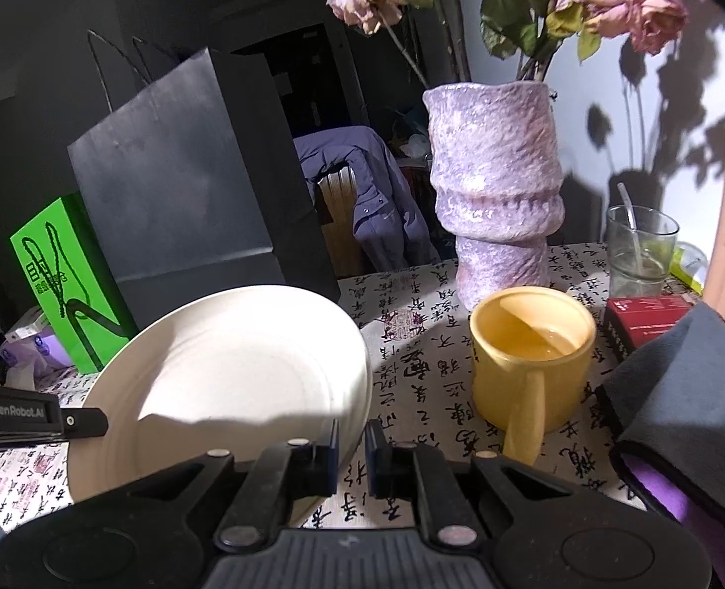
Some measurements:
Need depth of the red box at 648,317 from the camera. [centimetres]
27.7 centimetres, roughly.

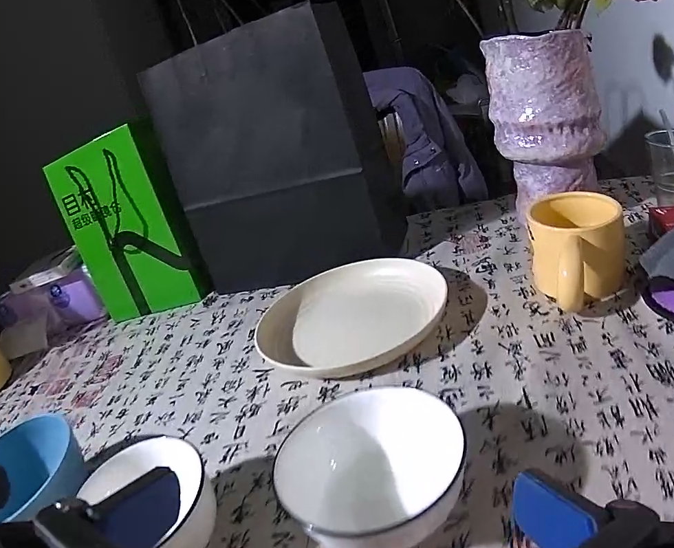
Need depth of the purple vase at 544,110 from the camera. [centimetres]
51.3 centimetres, roughly.

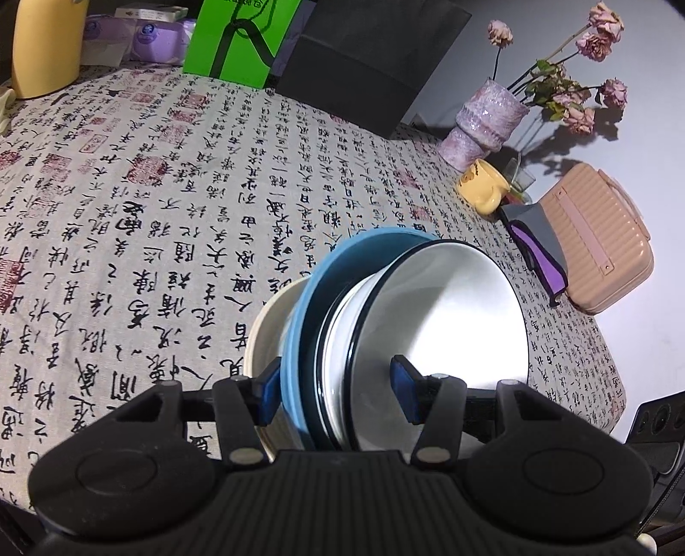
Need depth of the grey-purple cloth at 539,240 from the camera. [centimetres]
55.9 centimetres, roughly.

